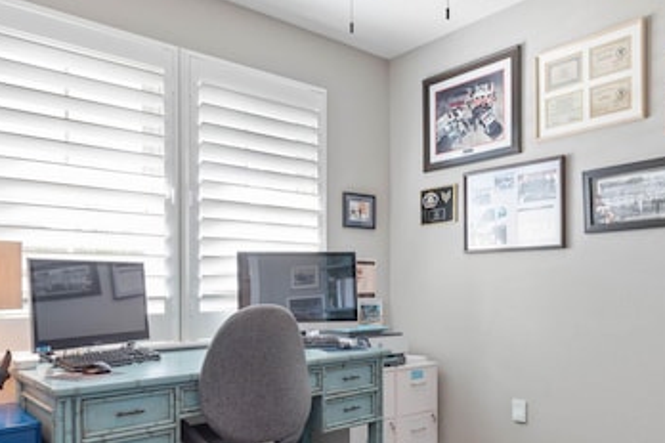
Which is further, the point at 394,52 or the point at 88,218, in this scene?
the point at 394,52

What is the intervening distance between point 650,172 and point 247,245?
6.82ft

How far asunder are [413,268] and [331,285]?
0.98m

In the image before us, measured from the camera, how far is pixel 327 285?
9.68ft

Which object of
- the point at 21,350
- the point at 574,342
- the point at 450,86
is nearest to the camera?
the point at 21,350

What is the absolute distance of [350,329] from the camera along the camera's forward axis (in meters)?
3.16

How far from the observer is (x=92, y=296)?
7.55 ft

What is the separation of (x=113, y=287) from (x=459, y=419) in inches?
86.5

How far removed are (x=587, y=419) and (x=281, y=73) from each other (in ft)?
8.52

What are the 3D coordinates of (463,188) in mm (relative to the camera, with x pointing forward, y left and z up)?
(3502, -815, 194)

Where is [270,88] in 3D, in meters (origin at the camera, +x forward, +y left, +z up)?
(3.36, 0.37, 0.76)

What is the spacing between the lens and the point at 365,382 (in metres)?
2.65

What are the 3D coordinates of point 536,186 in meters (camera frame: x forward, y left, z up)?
(3.11, -1.12, 0.18)

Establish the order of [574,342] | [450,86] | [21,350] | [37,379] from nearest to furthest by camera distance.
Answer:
[37,379], [21,350], [574,342], [450,86]

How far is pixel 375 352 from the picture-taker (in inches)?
105

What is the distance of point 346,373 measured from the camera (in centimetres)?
258

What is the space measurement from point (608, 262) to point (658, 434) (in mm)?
843

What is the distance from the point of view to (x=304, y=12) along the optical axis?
3.40m

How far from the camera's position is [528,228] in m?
3.12

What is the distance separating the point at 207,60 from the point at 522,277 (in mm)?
2117

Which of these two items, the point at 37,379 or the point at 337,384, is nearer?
the point at 37,379

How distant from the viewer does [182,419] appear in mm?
2016

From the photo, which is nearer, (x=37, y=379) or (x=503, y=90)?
(x=37, y=379)
